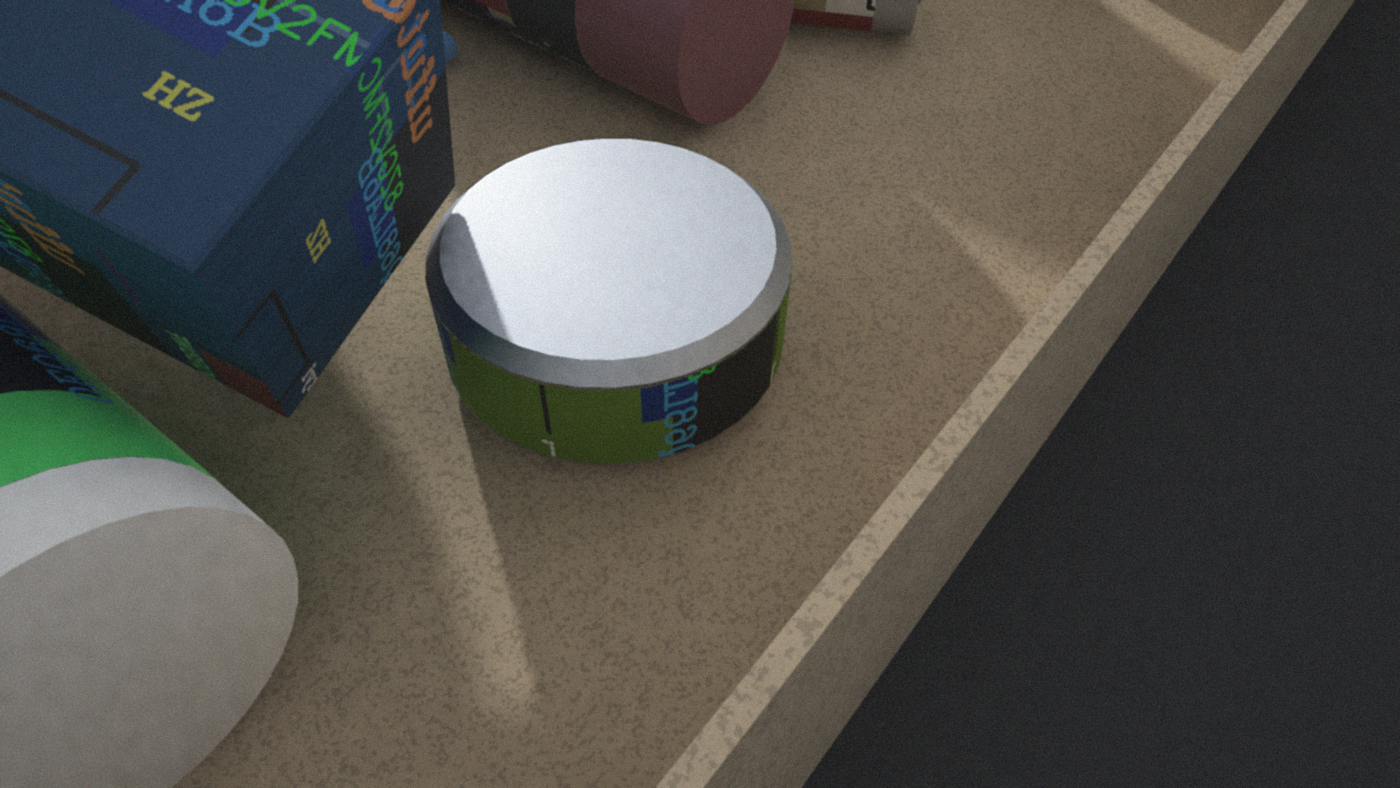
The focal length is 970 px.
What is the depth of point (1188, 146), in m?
0.189
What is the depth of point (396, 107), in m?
0.179
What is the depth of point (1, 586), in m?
0.128
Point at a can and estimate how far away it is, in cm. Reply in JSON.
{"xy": [610, 300], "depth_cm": 21.1}
